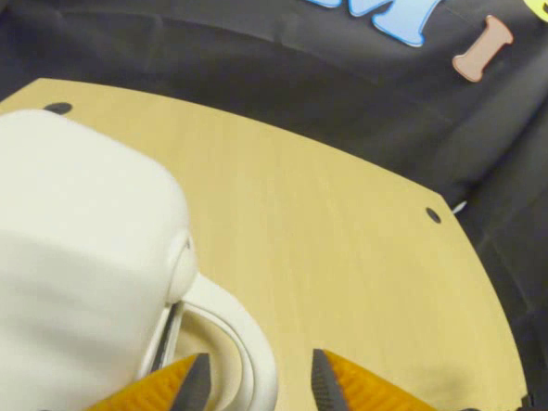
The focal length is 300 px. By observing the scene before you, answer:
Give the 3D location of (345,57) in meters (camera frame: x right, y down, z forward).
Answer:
(0.202, -0.474, 0.724)

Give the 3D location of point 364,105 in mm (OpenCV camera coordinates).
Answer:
(268, -340, 806)

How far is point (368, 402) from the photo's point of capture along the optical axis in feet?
0.272

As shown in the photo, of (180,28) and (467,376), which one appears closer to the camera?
(467,376)

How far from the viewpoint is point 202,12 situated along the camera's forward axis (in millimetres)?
615

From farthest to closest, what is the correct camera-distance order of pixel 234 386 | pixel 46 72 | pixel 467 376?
pixel 46 72, pixel 467 376, pixel 234 386

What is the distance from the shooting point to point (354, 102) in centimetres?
80.4

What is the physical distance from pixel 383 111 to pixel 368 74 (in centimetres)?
13.5

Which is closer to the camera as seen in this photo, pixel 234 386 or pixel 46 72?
pixel 234 386

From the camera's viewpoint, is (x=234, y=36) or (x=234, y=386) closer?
(x=234, y=386)

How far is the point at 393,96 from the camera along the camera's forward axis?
0.779 meters

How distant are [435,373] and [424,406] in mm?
357

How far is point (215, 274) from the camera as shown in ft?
1.099

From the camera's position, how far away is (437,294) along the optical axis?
1.509 feet

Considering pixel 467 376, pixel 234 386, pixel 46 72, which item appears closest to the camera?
pixel 234 386

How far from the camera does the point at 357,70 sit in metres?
0.745

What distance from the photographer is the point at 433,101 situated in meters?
0.761

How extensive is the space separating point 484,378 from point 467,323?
0.421ft

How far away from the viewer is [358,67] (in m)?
0.740

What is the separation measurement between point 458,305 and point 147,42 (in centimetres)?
101.6

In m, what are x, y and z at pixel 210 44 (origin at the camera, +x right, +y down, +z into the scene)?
(-0.162, -0.499, 0.678)

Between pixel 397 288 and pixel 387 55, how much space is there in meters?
0.710

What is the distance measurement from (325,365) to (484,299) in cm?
59.0
